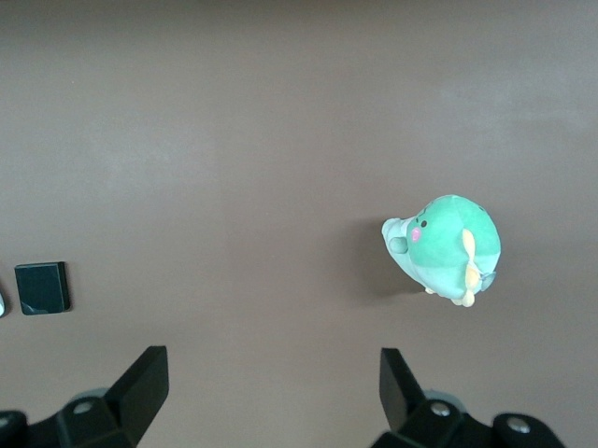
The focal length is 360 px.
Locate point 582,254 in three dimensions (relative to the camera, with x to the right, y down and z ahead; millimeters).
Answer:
(456, 47, 581)

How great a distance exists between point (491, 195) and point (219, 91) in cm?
46.3

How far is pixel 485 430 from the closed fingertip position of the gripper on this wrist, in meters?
0.089

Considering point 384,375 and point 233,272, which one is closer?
point 384,375

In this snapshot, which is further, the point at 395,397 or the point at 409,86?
the point at 409,86

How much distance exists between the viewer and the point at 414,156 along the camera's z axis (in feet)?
1.869

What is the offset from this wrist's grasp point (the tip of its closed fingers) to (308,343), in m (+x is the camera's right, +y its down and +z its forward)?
(0.023, 0.139, 0.442)

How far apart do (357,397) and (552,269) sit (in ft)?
1.266

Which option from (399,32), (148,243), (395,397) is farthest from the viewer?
(148,243)

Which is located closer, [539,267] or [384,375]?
[384,375]

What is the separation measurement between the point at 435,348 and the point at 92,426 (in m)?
0.598

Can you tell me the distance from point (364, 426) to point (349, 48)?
2.052ft

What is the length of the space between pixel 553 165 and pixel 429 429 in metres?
0.614

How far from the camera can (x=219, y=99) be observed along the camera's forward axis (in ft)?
1.859

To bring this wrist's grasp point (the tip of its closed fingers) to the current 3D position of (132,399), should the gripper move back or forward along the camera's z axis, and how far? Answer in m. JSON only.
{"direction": "back", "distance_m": 0.046}

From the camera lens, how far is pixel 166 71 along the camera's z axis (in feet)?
1.849

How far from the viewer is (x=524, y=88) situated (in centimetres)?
55.5

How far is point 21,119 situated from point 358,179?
550 millimetres

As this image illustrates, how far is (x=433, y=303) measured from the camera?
1.949ft

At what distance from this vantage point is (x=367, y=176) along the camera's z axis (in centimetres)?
57.4

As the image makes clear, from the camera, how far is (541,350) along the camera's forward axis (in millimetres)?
599

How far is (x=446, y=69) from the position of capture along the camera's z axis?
55.5 cm

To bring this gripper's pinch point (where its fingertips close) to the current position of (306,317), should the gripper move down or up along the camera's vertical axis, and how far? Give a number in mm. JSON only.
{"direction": "down", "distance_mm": 94}

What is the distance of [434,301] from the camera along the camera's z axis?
0.594 meters

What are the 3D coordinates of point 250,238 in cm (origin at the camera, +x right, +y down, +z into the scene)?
(-8.2, 2.1, 58.9)

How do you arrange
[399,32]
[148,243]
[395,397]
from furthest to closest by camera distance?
[148,243], [399,32], [395,397]

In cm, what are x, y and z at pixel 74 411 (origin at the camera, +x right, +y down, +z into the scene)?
(-6.6, 5.4, 10.3)
